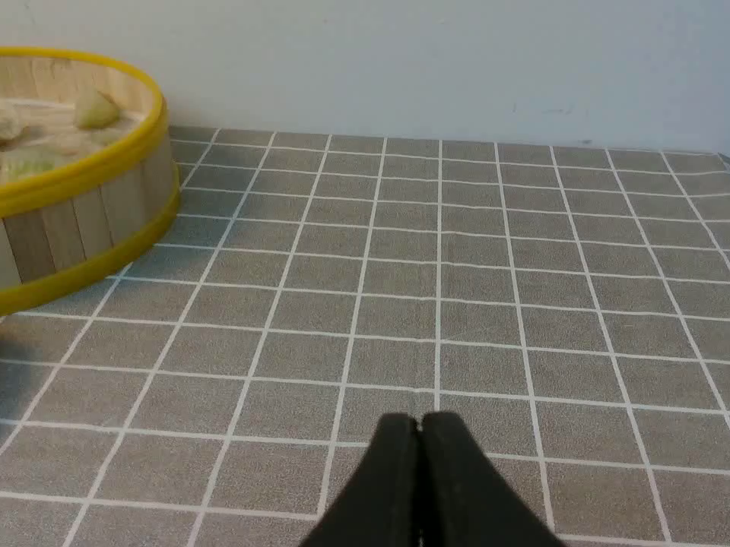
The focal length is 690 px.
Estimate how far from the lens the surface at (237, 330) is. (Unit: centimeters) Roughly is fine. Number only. 33
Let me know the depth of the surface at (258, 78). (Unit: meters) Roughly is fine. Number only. 0.50
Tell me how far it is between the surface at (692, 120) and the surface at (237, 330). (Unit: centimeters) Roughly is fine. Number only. 38
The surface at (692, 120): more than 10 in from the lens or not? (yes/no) Yes.
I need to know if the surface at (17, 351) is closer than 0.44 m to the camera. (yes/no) Yes.
